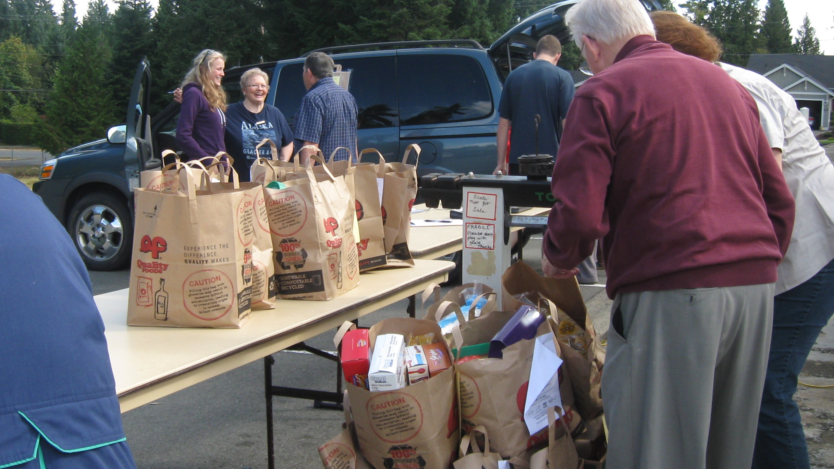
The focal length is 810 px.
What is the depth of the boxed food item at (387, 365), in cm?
221.7
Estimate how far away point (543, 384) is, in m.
2.19
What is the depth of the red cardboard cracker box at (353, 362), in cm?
228.5
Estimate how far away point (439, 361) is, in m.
2.29
